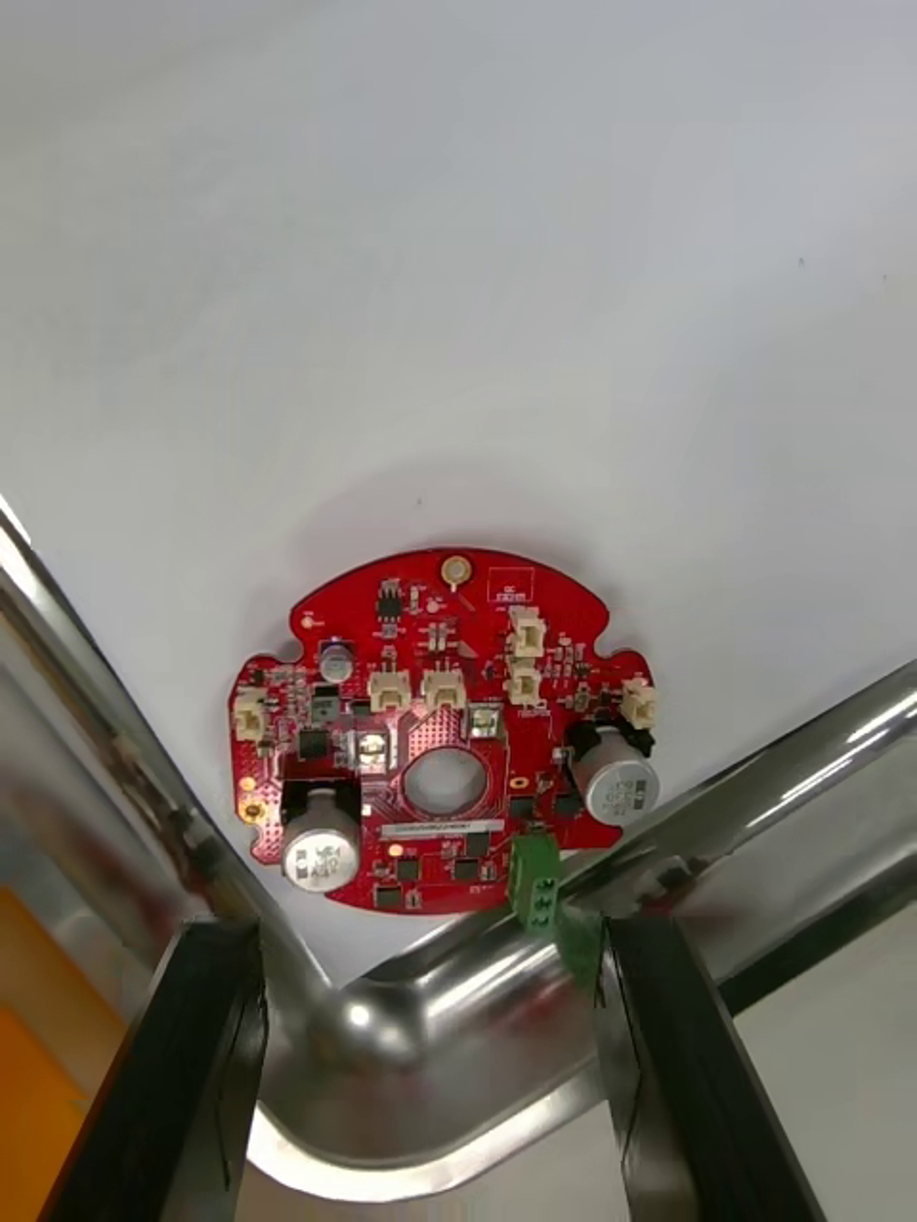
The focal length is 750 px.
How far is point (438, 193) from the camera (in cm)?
15.0
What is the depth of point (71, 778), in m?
0.151
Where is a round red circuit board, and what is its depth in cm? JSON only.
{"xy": [392, 625], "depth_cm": 15.1}
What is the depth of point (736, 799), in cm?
18.1
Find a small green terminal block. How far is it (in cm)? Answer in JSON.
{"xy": [535, 863], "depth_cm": 16.5}
